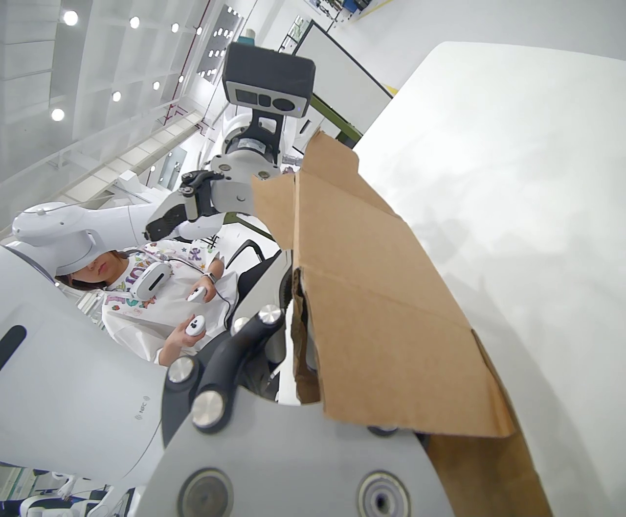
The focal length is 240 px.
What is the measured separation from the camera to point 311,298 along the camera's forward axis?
0.233ft

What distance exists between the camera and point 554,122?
199mm

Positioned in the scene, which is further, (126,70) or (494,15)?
(126,70)

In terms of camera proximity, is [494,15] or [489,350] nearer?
[489,350]

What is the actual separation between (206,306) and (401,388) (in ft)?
3.07

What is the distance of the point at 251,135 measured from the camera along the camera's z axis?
0.841 ft

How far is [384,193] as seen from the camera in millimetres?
396

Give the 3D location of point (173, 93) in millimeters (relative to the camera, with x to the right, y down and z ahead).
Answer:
(-3520, -4022, 5848)

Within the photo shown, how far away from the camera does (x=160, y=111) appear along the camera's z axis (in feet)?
18.80

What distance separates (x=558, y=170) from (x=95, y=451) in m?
0.70

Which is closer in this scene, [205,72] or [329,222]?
[329,222]

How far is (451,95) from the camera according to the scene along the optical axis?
34.0cm

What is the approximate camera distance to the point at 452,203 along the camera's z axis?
27.0cm

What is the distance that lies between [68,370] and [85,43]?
5.52 meters

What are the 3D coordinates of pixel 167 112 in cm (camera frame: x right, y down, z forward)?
(-368.4, -352.1, 589.8)

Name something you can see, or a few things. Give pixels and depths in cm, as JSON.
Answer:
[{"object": "carton", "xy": [381, 314], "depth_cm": 7.9}]

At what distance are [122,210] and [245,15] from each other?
6980 mm

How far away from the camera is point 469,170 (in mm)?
266
